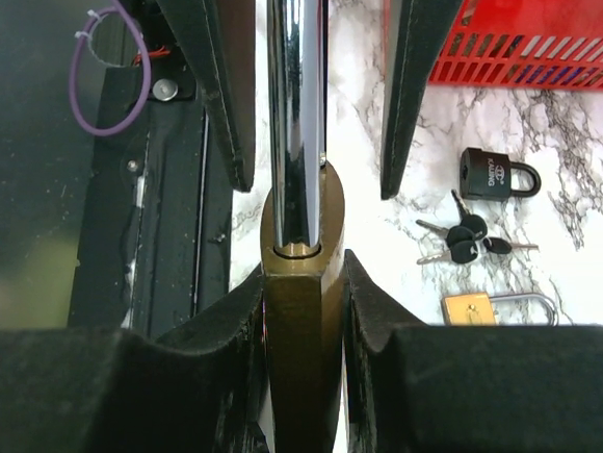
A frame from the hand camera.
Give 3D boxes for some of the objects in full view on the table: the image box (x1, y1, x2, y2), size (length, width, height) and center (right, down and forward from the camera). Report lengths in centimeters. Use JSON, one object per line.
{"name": "black key", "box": [417, 241, 479, 265], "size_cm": [6.1, 2.1, 1.7], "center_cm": [15.5, 3.3, 42.1]}
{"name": "black key", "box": [445, 225, 475, 249], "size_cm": [2.7, 1.7, 1.7], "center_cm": [16.6, 1.0, 42.7]}
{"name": "black padlock", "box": [460, 148, 542, 201], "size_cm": [8.4, 5.5, 2.8], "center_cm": [21.6, -5.1, 43.6]}

